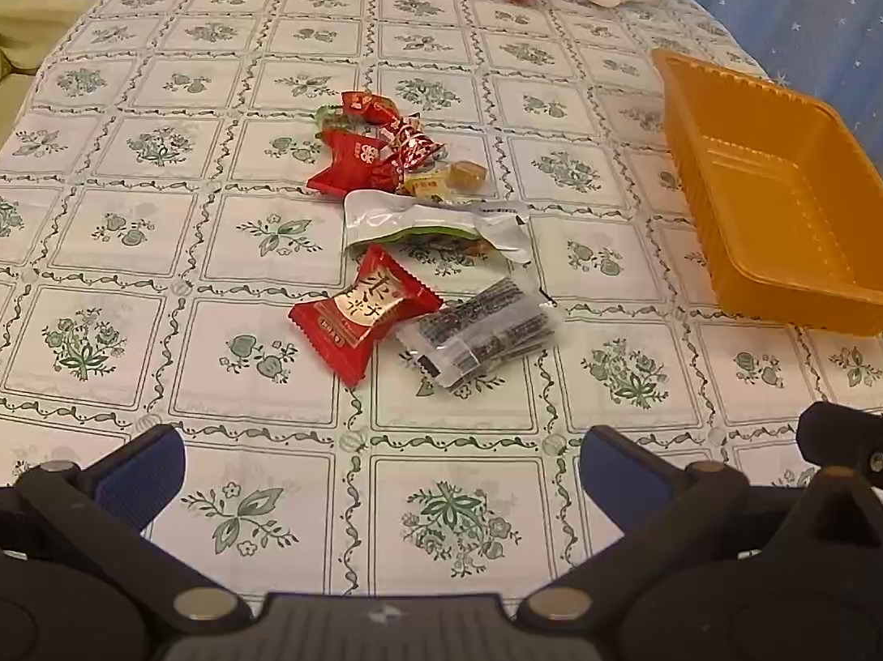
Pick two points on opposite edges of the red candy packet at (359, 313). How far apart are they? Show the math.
Physical size ≈ 6.4 cm
Opposite edges: (317, 353), (405, 270)
Apparent size = √((405 - 317)² + (353 - 270)²) = 121 px
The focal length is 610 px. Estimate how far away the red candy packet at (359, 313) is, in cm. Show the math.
Distance from the camera = focal length × physical size / apparent size = 610 × 6.4 / 121 = 32.3 cm
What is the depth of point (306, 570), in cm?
24.6
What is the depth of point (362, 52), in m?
0.526
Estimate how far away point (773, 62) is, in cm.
89.3
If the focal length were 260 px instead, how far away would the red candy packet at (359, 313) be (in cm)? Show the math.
Distance from the camera = focal length × physical size / apparent size = 260 × 6.4 / 121 = 13.8 cm
